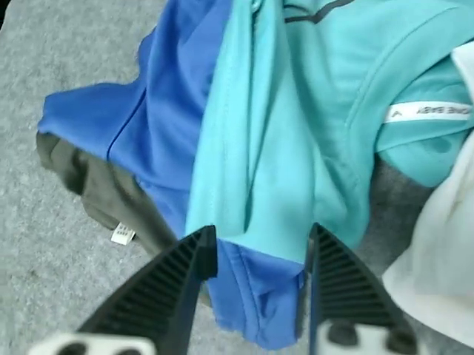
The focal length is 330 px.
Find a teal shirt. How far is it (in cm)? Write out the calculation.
Position in the image: (305, 90)
Opposite edges: (201, 131), (466, 131)
Span in the image = 466 − 201 = 265 px
Actual span ≈ 13.5 cm
Depth = focal length × actual span ÷ span in the image = 330 × 13.5 ÷ 265 = 16.8 cm
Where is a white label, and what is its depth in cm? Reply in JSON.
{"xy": [122, 236], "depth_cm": 23.1}
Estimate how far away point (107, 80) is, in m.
0.28
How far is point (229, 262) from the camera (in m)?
0.19
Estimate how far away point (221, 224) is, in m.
0.17
